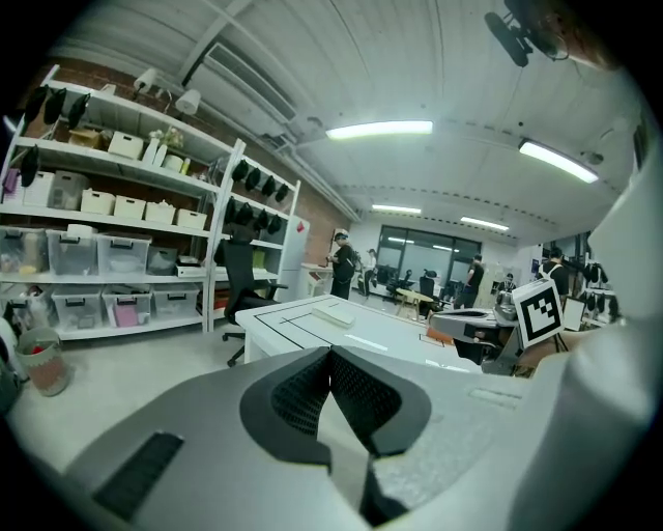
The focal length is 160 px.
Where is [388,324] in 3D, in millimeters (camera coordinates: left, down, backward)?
(-255, 248, -617)

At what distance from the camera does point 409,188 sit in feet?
9.957

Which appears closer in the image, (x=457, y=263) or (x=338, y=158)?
(x=338, y=158)

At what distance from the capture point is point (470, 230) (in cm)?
374.8

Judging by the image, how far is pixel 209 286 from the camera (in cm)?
130.9

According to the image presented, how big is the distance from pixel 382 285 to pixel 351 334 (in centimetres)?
471.4

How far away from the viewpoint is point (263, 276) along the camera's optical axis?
1948 mm

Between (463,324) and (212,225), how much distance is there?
67.21 inches

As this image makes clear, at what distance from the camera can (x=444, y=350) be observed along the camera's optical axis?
0.431 meters

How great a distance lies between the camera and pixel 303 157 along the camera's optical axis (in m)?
2.774

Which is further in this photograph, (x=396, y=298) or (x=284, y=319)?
(x=396, y=298)

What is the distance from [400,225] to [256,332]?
17.102 ft

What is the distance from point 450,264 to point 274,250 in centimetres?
490.7

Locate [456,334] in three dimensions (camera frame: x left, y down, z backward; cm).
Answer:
(-17.9, 9.7, -17.3)

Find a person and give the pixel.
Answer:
(341, 263)

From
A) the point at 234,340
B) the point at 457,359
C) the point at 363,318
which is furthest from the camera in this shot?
the point at 234,340

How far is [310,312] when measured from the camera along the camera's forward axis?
0.593 meters

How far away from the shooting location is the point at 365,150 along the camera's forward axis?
2.250m
